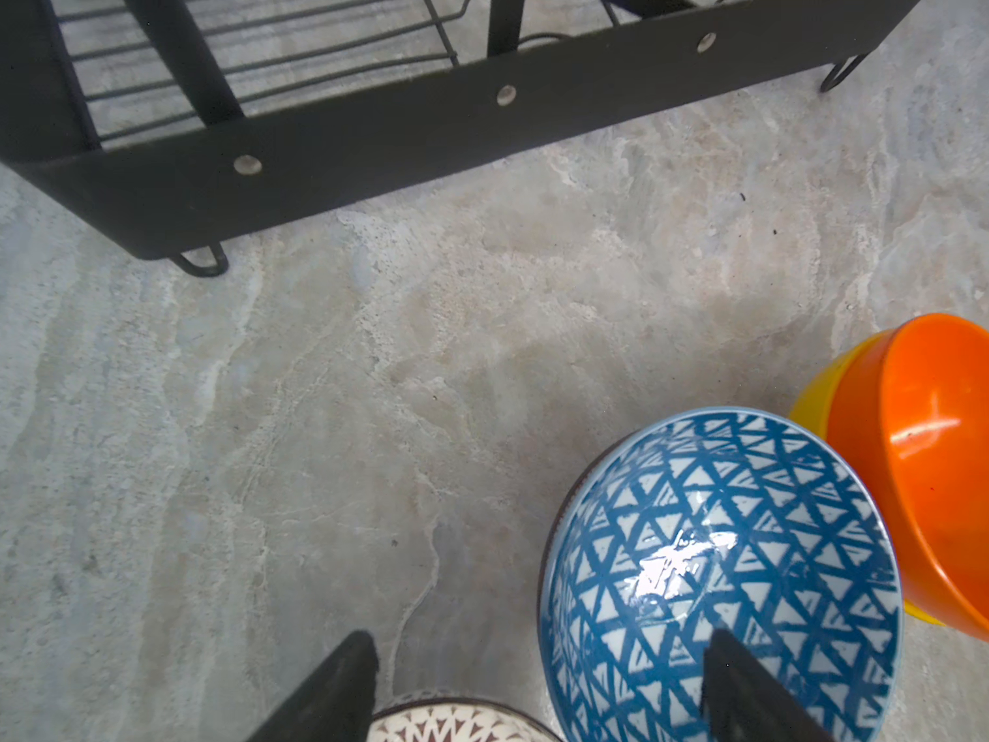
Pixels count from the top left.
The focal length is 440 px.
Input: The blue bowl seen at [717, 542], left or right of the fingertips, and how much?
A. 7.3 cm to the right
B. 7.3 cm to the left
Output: A.
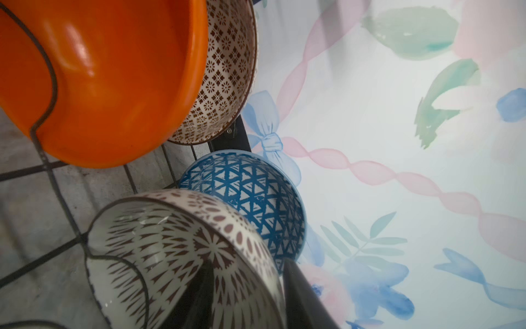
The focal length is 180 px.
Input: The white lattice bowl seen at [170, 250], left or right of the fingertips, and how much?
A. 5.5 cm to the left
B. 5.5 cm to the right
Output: A.
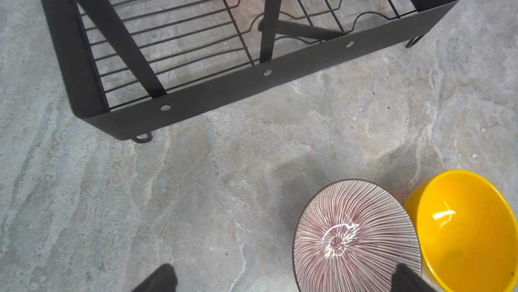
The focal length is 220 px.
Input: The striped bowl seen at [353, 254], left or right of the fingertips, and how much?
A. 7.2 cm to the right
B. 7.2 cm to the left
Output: A.
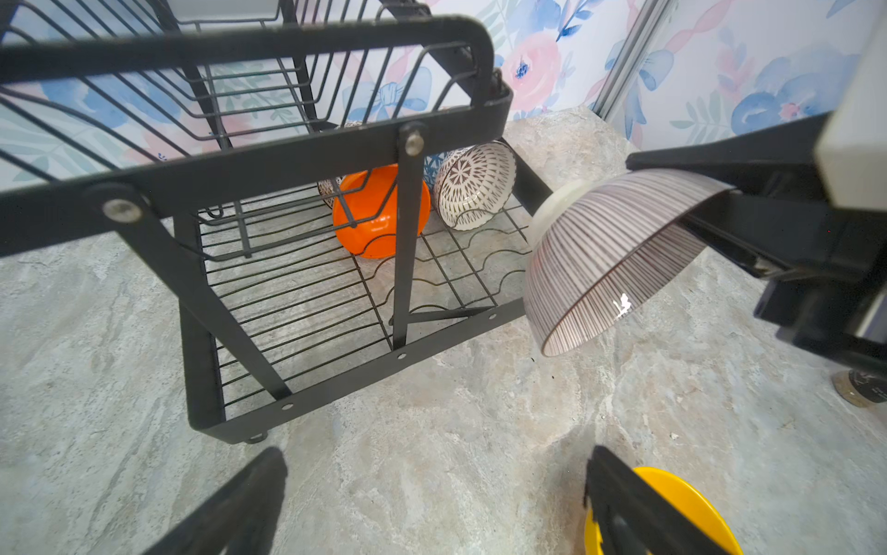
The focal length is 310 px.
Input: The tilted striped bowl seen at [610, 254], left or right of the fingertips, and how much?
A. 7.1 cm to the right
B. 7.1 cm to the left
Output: A.
